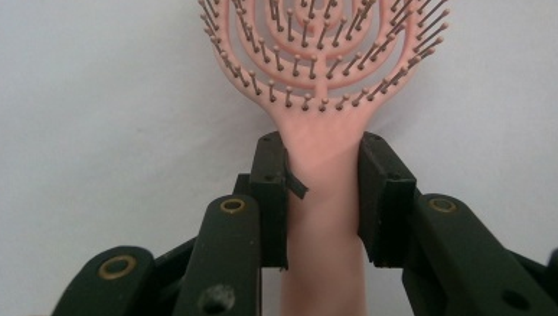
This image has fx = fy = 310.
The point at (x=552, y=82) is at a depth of 136 millimeters.
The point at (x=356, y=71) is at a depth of 91 millimeters.
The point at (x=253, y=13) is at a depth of 89 millimeters.
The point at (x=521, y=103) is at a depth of 134 millimeters.
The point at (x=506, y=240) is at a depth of 124 millimeters.
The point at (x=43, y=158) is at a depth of 138 millimeters.
